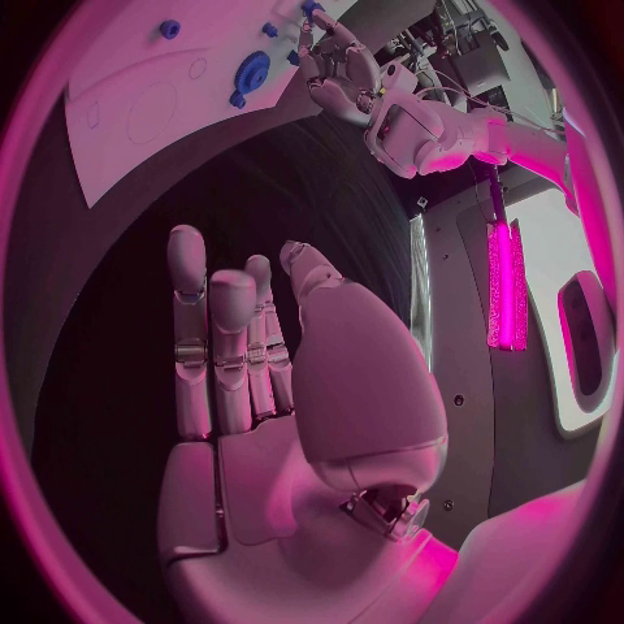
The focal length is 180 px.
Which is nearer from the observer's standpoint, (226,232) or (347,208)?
(226,232)

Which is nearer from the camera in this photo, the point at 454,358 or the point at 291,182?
the point at 291,182

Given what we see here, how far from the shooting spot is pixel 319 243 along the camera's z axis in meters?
0.906

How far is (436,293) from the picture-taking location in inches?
65.84

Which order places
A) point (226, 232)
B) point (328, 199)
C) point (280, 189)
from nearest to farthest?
point (226, 232) → point (280, 189) → point (328, 199)

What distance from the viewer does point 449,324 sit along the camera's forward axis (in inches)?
53.51

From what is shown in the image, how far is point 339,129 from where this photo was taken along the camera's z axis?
157.5 centimetres

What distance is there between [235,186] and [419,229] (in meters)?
3.051

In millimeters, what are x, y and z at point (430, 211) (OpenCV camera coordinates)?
(2281, -1511, 2560)

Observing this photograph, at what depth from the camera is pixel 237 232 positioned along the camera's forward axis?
24.06 inches

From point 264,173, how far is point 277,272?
0.439m

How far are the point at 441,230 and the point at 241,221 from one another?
9.200 feet

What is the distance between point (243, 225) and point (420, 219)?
3.372 meters

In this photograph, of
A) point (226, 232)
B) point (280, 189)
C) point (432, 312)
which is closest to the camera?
point (226, 232)

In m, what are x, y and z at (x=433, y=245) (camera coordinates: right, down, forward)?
(1.851, -0.802, 2.111)

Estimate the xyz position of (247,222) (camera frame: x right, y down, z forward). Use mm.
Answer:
(-243, -292, 647)

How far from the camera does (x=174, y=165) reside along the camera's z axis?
0.190 meters

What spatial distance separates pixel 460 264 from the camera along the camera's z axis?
153.6 centimetres

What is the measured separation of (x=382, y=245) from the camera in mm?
1519

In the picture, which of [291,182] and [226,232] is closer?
[226,232]

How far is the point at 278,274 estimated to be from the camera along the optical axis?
27.42 inches

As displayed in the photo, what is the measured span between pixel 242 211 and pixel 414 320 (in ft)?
5.690

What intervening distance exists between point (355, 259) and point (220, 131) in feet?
3.338
